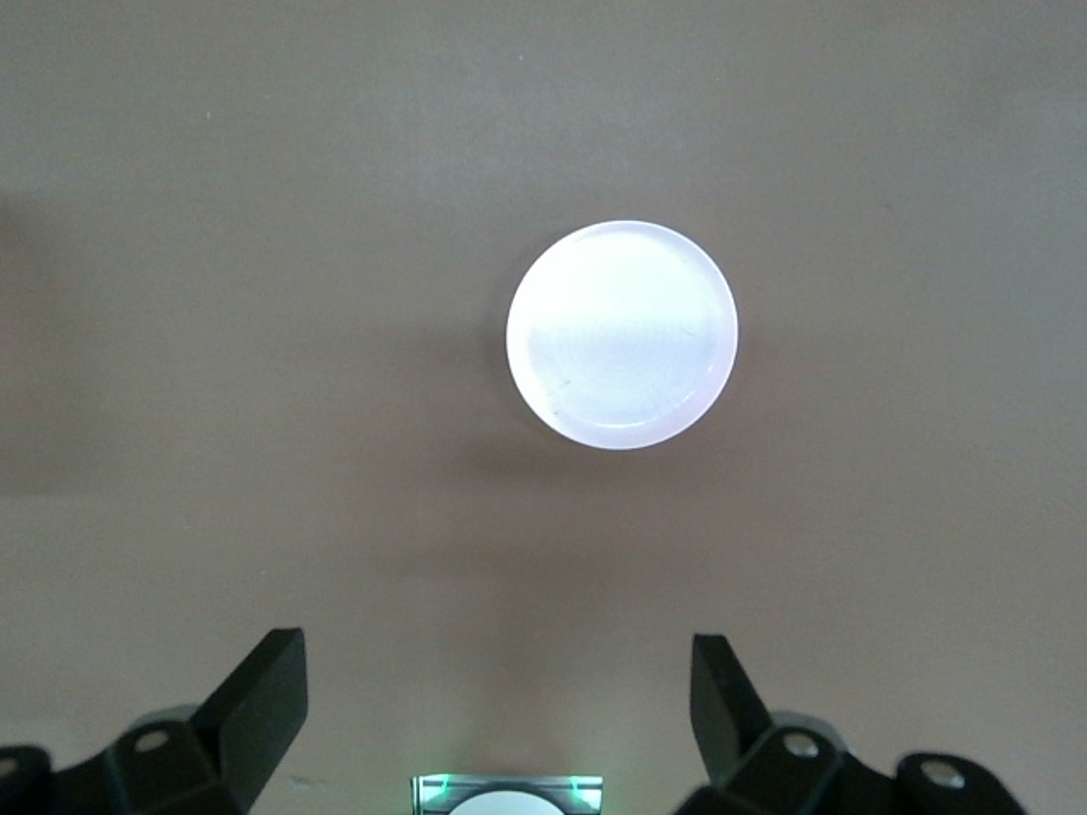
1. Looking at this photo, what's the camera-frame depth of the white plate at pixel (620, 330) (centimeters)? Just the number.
54.1
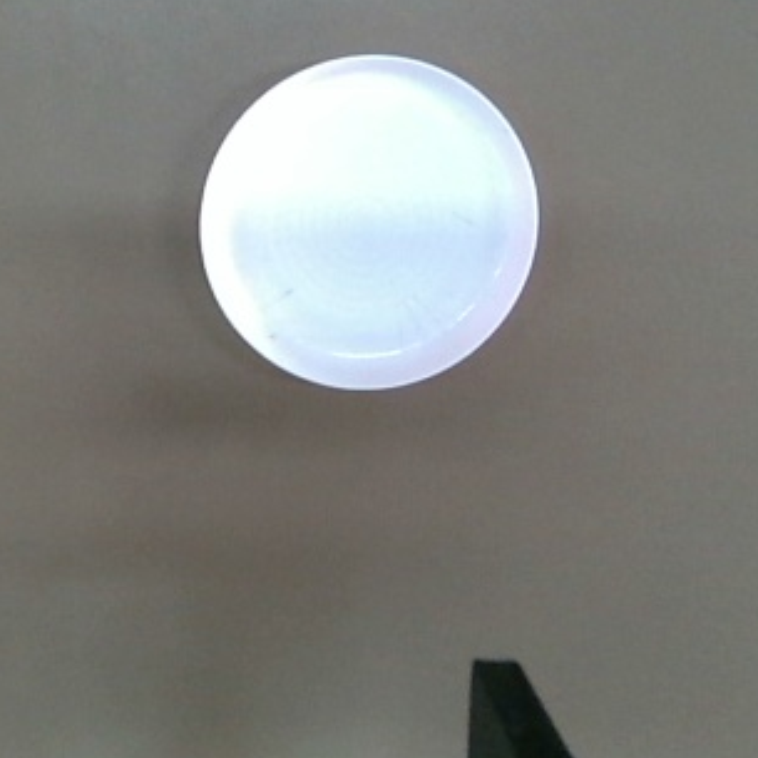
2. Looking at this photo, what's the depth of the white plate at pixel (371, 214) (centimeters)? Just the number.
54.2
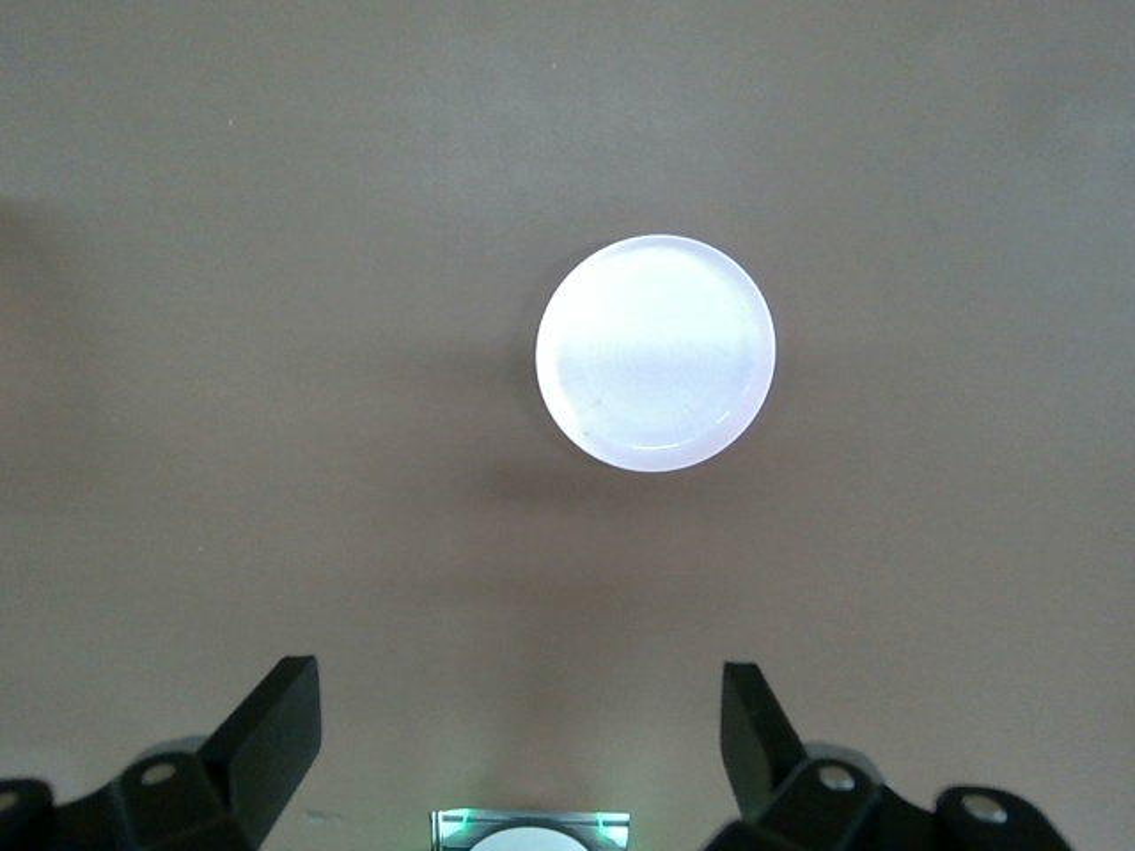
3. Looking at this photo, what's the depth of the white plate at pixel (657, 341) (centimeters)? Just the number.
54.4
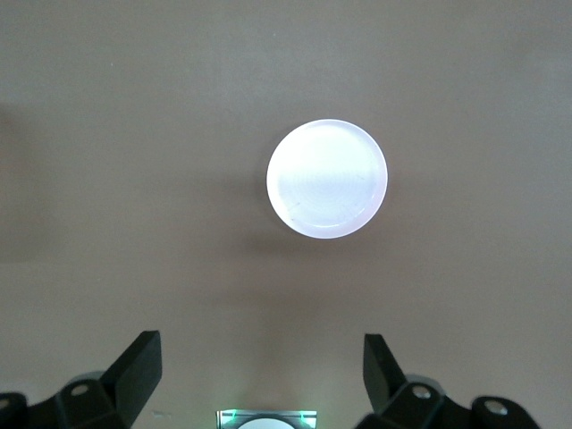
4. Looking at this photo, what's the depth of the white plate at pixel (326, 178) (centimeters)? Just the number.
54.6
